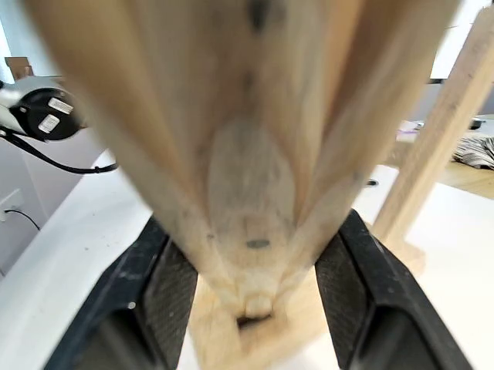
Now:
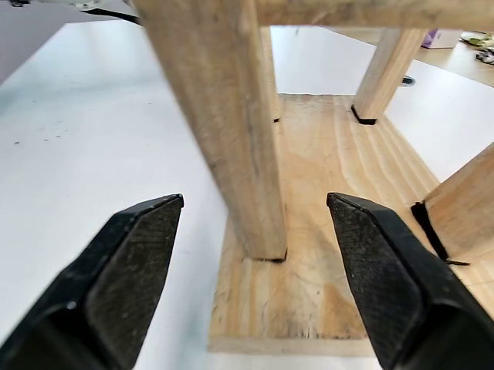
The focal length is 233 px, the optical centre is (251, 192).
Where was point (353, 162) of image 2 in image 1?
hidden
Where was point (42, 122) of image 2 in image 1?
[102, 230]
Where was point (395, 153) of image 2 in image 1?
hidden
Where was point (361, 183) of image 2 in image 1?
hidden
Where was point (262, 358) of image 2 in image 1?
out of view
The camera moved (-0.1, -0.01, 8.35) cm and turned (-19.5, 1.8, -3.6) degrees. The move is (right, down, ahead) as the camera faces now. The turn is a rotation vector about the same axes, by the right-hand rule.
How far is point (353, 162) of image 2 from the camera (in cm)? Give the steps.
In image 1: hidden, so can't triangulate
Estimated depth ≈ 17.3 cm
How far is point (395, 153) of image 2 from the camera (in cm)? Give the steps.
In image 1: hidden, so can't triangulate
Estimated depth ≈ 18.9 cm
